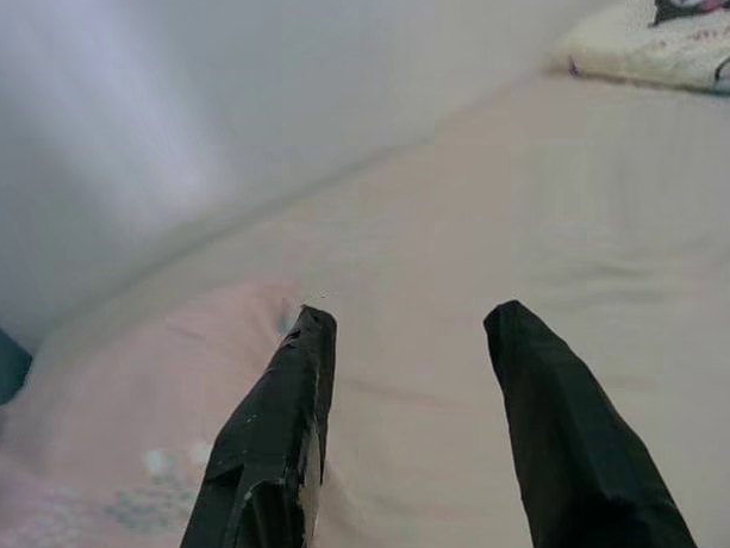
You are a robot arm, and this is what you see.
1. Checking: how far is pixel (587, 436) from my camera right now?
68 millimetres
2. quick q: pixel (376, 509) under 200 millimetres from the cam?
no
3. Please report the distance between the lens and pixel (335, 30).
910 millimetres
4. Does pixel (168, 516) or pixel (593, 402) sit farther from the camera?
pixel (168, 516)
